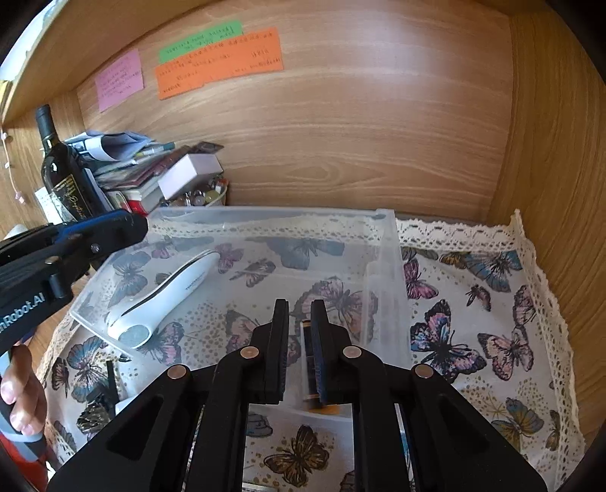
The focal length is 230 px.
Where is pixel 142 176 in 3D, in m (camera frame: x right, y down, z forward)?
(-0.216, -0.104, 0.263)

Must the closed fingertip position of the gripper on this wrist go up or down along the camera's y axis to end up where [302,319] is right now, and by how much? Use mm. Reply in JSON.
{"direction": "down", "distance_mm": 23}

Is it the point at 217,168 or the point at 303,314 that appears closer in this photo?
the point at 303,314

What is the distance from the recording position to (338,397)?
65mm

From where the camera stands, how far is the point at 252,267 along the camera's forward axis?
0.252m

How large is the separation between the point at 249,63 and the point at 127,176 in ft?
0.715

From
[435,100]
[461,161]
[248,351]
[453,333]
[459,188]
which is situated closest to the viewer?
[248,351]

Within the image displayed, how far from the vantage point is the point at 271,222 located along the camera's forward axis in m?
0.287

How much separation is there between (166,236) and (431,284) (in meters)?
0.336

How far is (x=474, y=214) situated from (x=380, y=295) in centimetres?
23.8

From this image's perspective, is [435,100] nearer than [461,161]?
Yes

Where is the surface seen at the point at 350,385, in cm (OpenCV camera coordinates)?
(1.8, 4.4, 6.7)

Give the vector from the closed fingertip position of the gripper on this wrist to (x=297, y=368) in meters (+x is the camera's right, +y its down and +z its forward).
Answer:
(0.000, 0.053, 0.034)

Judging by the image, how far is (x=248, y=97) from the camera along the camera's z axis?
0.855 feet

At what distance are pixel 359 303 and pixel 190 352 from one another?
15.9cm

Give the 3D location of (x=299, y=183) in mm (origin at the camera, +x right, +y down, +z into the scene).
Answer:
(3, -99, 334)

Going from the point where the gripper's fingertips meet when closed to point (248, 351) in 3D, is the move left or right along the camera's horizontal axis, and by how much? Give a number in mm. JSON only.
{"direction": "left", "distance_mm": 19}

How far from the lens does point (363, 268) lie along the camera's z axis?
0.235m

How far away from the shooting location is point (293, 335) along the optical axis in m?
0.186

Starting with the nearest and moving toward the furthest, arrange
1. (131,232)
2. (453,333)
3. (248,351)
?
(248,351) < (131,232) < (453,333)

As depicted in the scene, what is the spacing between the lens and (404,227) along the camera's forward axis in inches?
10.04

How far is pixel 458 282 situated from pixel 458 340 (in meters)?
0.069

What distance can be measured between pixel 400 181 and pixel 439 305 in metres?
0.186

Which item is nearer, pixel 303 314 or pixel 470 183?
pixel 303 314

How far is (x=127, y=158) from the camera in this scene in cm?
26.9

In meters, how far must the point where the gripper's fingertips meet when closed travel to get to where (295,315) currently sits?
0.075

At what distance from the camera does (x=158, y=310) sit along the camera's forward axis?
188 mm
